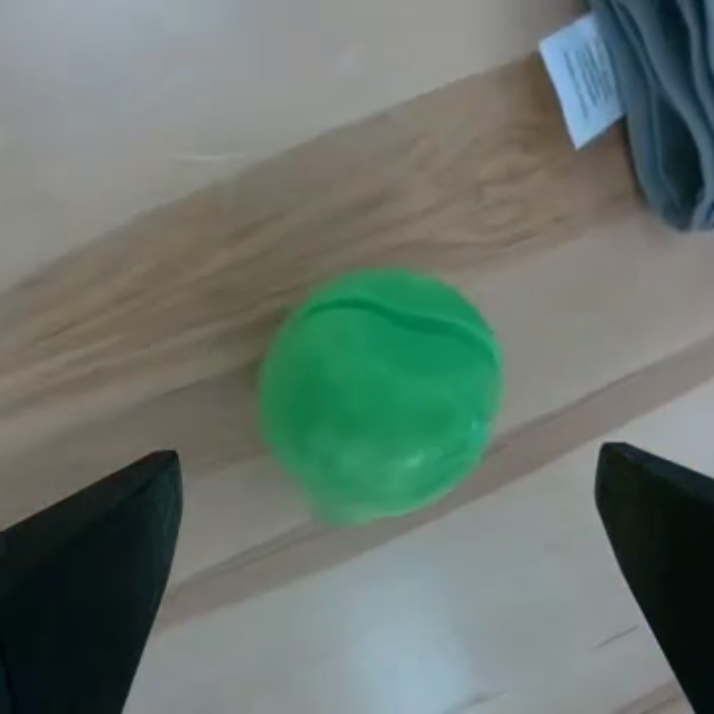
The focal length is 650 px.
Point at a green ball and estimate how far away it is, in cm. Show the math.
Location: (381, 375)
Edge pixels: (285, 465), (478, 316)
Apparent size = sqrt((478 - 285)^2 + (465 - 316)^2) = 244 px
Physical size: about 4.7 cm
Depth = focal length * physical size / apparent size = 650 * 4.7 / 244 = 12.5 cm
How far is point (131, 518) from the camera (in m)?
0.086
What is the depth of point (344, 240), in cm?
15.1
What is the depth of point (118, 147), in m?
0.134
